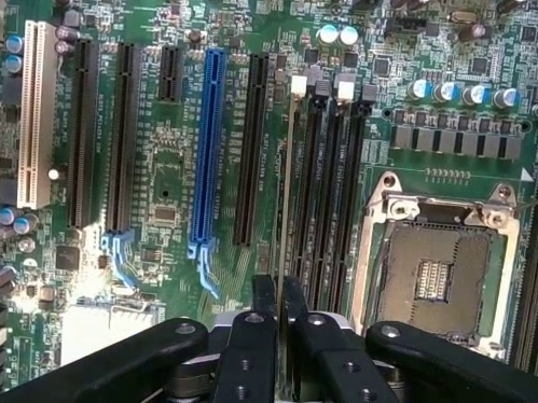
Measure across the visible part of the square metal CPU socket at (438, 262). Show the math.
Physical size ≈ 7.7 cm
Opposite edges: (359, 253), (512, 271)
Apparent size = √((512 − 359)² + (271 − 253)²) = 154 px
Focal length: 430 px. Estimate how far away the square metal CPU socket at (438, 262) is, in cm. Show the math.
Distance = focal length × physical size ÷ apparent size = 430 × 7.7 ÷ 154 = 21.5 cm
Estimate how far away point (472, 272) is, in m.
0.207
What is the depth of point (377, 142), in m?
0.203
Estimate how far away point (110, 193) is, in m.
0.199
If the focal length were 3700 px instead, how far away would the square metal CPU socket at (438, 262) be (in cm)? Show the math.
Distance = focal length × physical size ÷ apparent size = 3700 × 7.7 ÷ 154 = 185.0 cm
